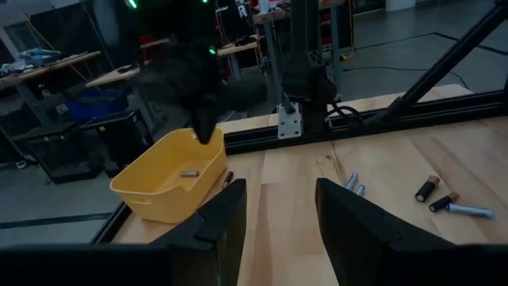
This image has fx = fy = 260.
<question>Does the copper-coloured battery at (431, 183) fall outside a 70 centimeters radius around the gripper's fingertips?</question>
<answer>Nope</answer>
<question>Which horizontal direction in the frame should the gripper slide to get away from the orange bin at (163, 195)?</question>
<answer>Right</answer>
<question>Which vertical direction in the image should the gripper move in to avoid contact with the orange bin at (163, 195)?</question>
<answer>Up</answer>
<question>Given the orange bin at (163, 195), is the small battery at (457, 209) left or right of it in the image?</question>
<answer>Right</answer>
